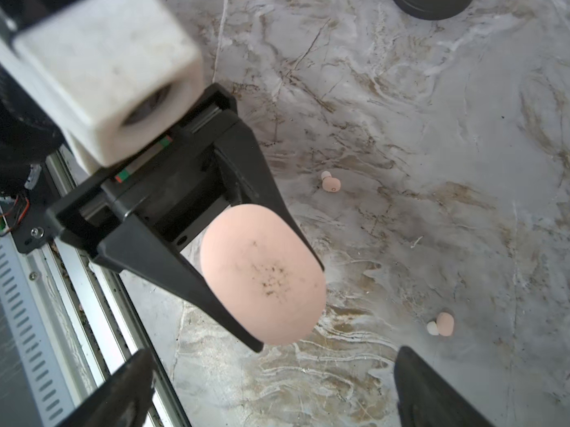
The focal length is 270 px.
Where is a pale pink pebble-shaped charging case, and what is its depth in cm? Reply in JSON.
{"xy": [262, 274], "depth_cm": 10.9}
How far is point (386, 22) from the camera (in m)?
0.379
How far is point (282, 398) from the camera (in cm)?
28.7
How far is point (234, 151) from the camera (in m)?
0.132
